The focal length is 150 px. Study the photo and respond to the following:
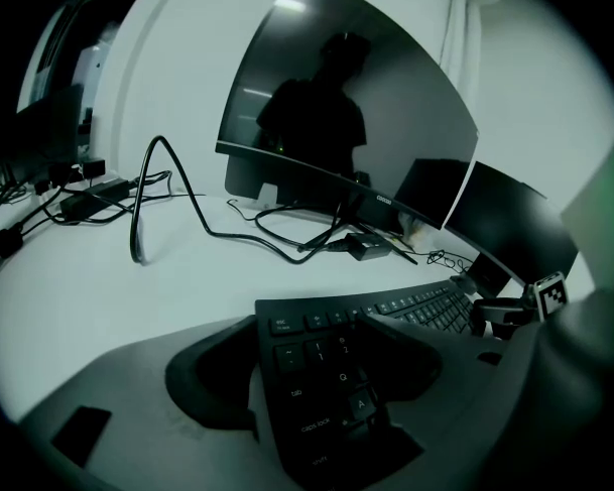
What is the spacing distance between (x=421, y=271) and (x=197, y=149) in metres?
0.598

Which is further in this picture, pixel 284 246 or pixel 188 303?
pixel 284 246

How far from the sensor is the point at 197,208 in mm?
170

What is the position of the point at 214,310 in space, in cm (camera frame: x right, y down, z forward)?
(-7.5, 5.2, 10.6)

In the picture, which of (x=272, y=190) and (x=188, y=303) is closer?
(x=188, y=303)

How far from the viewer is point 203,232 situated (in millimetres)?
186

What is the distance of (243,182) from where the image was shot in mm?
290

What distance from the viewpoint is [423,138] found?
23.1 centimetres

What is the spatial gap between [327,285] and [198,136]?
39.1 centimetres

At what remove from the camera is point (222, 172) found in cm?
28.2

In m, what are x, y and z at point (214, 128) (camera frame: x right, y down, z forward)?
(-0.198, -0.250, 0.247)

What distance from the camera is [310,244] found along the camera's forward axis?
0.237 m

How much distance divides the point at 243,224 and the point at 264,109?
17.5 centimetres

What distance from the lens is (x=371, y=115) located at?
192 mm

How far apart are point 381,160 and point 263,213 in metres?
0.247

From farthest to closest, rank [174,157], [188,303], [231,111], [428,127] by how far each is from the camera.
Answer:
1. [428,127]
2. [231,111]
3. [174,157]
4. [188,303]

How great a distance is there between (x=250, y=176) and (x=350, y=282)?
0.274 meters

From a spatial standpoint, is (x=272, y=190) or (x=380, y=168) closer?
(x=380, y=168)

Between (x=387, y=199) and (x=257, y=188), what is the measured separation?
0.900 feet

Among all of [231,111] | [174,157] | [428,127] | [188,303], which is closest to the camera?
[188,303]

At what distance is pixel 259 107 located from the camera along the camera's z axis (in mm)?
155

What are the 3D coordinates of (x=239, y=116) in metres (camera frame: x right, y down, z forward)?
(-0.089, -0.170, 0.154)

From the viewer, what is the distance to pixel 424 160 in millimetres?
261
